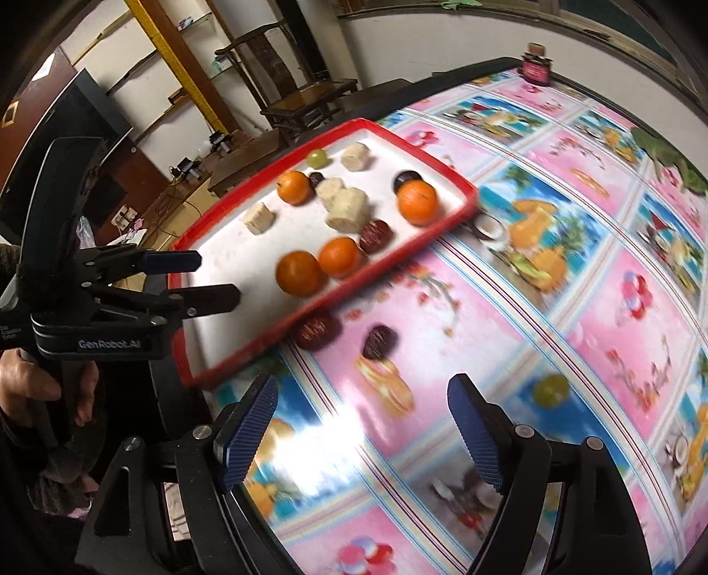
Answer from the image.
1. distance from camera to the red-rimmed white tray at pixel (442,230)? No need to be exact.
Somewhere near 20 cm.
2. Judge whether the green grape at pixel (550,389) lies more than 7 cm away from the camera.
Yes
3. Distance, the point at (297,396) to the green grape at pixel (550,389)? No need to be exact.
It's about 18 cm.
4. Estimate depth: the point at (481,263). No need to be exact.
The depth is 20 cm.
